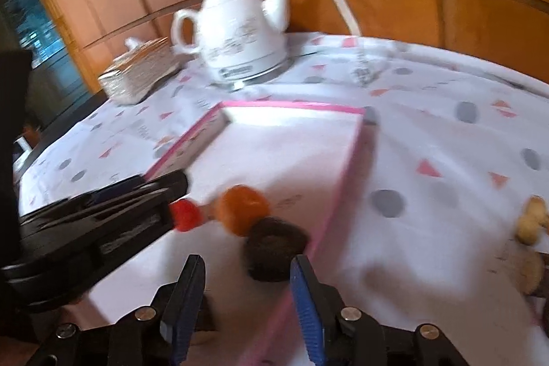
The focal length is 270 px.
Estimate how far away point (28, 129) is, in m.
1.832
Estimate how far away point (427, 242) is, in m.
0.166
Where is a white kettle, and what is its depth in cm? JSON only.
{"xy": [239, 28], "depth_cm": 36.3}
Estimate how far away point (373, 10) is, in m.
0.354
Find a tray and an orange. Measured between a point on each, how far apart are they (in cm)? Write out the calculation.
Tray: pixel (291, 150), depth ≈ 27.4 cm
Orange: pixel (239, 206), depth ≈ 19.7 cm
Gap across the image ≈ 7.3 cm
Depth gap = 27.4 − 19.7 = 7.7 cm
Straight-line distance = √(gap across the image² + depth gap²) = √(7.3² + 7.7²) = 10.6 cm
